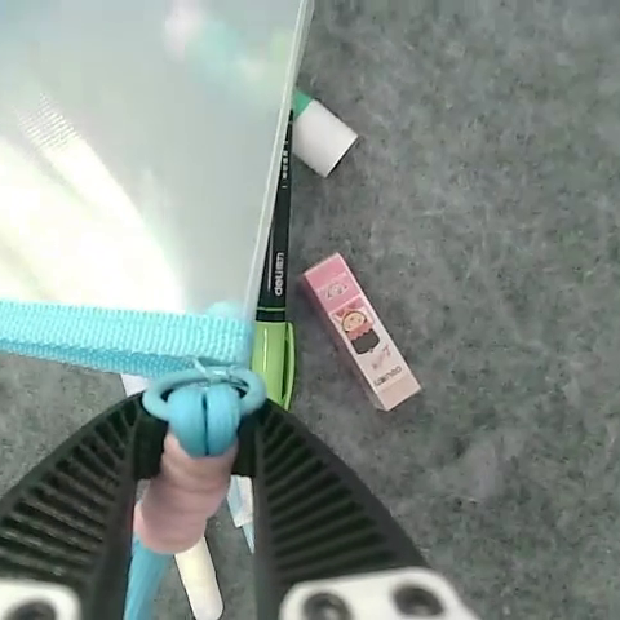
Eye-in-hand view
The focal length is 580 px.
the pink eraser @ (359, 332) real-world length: 0.06 m
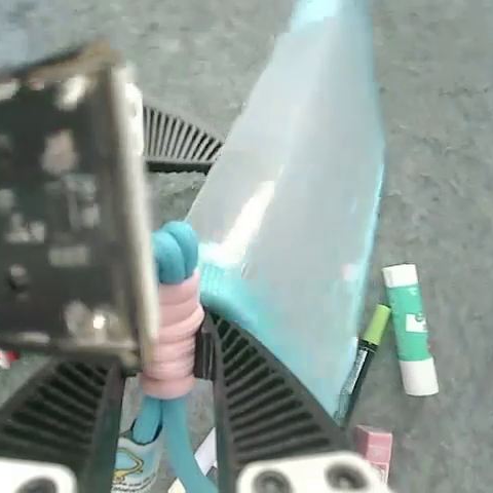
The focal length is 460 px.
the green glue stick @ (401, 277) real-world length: 0.08 m
